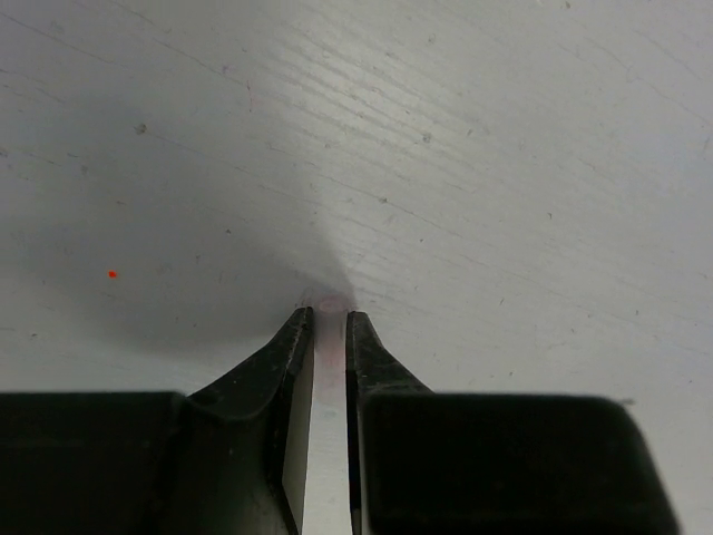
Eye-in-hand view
<question>Which sits closer to the camera, the spot at (142, 297) or the spot at (608, 182), in this frame? Format: JSON</question>
<answer>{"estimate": "spot at (142, 297)"}</answer>
<question>How far away does the spot at (389, 372) sit from the point where this was shot, in metres? A rough figure will do. Format: JSON</question>
<answer>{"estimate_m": 0.09}</answer>
<question>At what distance from the camera does the spot at (157, 22) appear, in metres? A rough figure will do. Format: JSON</question>
<answer>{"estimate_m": 0.11}</answer>
<question>Which one's further back, the spot at (555, 285) or the spot at (163, 239)? Format: JSON</question>
<answer>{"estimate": "spot at (555, 285)"}</answer>
<question>Length of the straight line joining the spot at (142, 297) and the spot at (163, 239), in metres? A rough figure will do. Format: JSON</question>
<answer>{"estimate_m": 0.02}</answer>
